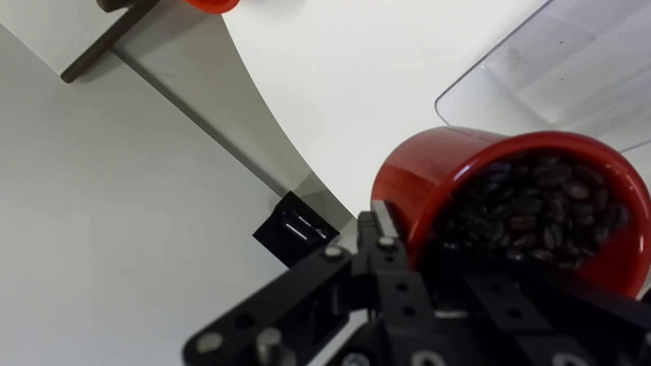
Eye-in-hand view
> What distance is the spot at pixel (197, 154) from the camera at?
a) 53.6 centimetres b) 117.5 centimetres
b
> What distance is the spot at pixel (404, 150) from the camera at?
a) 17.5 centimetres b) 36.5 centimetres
a
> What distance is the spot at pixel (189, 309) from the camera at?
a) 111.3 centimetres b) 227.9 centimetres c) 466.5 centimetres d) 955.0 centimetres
a
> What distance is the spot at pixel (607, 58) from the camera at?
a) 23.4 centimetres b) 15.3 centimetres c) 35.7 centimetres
a
